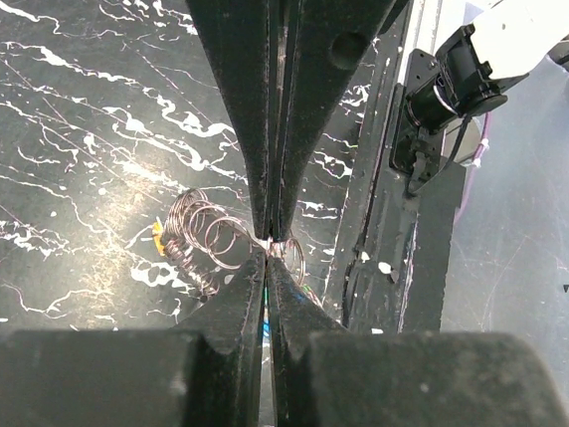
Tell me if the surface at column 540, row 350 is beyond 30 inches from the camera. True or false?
False.
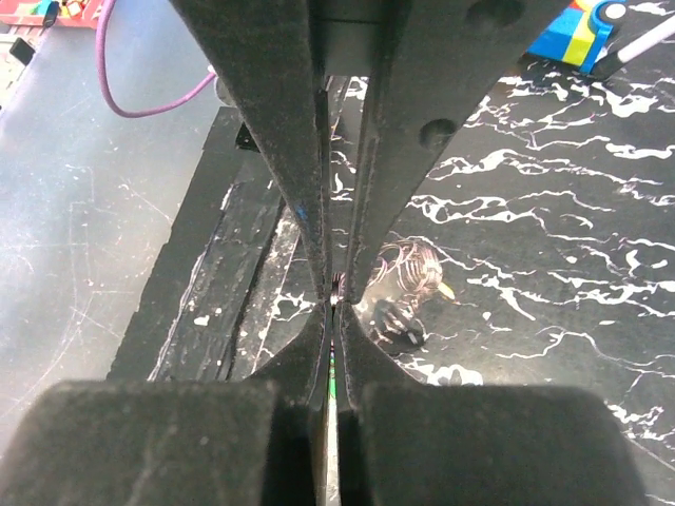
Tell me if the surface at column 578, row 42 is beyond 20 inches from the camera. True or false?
False.
